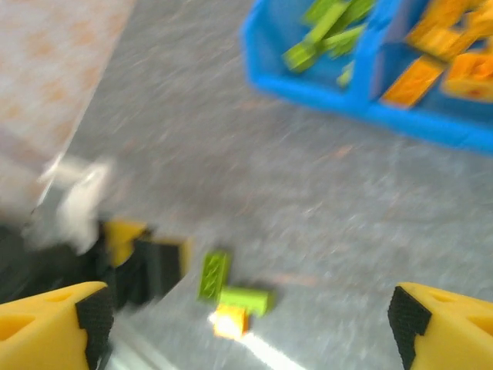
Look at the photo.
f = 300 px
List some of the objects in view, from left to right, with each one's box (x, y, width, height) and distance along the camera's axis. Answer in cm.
green toy block: [198, 251, 33, 50]; 41.0 cm
orange toy block: [214, 304, 35, 36]; 38.0 cm
green toy block: [219, 287, 56, 29]; 35.8 cm
blue plastic bin: [242, 0, 251, 153]; 39.9 cm
green toy block: [283, 42, 34, 30]; 42.2 cm
green toy block: [304, 0, 46, 45]; 40.5 cm
green toy block: [324, 25, 42, 33]; 39.4 cm
green toy block: [337, 61, 17, 27]; 38.3 cm
orange toy block: [381, 56, 63, 52]; 34.7 cm
orange toy block: [441, 53, 52, 50]; 31.2 cm

